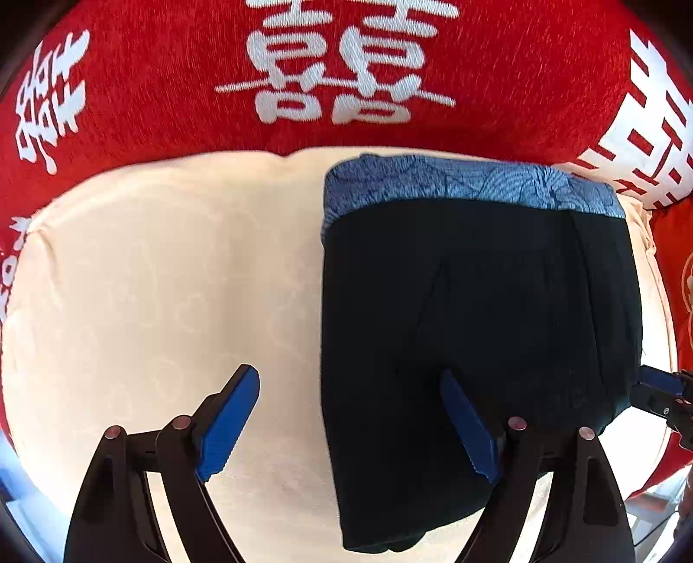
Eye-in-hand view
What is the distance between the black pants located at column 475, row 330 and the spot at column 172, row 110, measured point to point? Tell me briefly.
It's about 25.6 centimetres.
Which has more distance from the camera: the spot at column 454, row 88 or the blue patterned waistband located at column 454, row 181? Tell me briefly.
My answer is the spot at column 454, row 88.
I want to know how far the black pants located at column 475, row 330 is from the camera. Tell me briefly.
The black pants located at column 475, row 330 sits about 10.7 centimetres away.
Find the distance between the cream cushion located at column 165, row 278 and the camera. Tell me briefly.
Approximately 16.4 centimetres.
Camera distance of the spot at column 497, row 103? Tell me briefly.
Maybe 13.8 centimetres.
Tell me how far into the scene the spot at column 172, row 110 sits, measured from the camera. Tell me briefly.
Somewhere near 13.9 centimetres.
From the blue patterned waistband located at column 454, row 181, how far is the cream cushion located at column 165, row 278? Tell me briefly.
It comes to 19.9 centimetres.
